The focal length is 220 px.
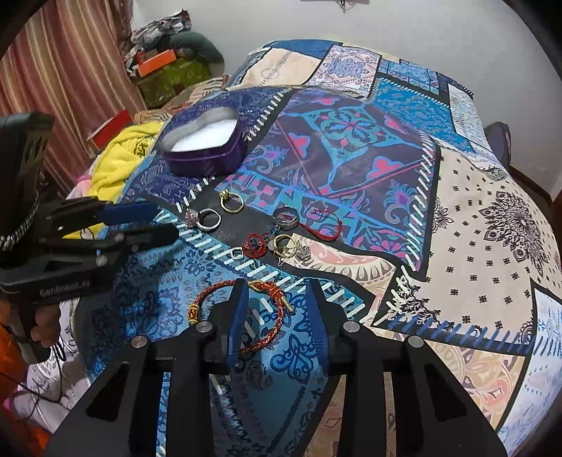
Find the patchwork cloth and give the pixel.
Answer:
[474, 246]

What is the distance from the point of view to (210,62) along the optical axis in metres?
1.294

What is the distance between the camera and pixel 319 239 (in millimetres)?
163

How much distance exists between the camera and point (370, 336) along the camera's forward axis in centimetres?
7.1

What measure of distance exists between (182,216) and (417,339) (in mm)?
192

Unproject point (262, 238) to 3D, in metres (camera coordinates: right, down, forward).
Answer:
(-0.009, 0.005, 0.168)

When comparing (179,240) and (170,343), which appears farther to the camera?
(179,240)

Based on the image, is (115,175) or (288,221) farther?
(115,175)

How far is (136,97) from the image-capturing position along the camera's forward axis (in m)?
1.272

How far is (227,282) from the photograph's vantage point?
14.8 cm

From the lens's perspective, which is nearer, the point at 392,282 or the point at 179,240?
the point at 392,282

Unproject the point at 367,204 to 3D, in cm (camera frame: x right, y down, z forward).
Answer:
(8.3, -2.5, 17.9)

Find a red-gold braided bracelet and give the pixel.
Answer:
(260,316)

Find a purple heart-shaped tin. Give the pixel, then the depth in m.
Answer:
[207,158], 0.194 m

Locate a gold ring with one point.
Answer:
[230,202]

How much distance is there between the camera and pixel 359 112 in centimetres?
22.4

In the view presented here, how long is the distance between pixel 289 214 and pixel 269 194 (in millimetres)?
28

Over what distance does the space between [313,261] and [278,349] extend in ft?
0.219

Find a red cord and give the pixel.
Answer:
(321, 236)

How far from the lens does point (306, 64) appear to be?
0.493m

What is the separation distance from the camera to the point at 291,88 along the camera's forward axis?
275mm

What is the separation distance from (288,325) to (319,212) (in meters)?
0.097

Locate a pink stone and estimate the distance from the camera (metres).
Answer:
(204, 218), 0.182 metres
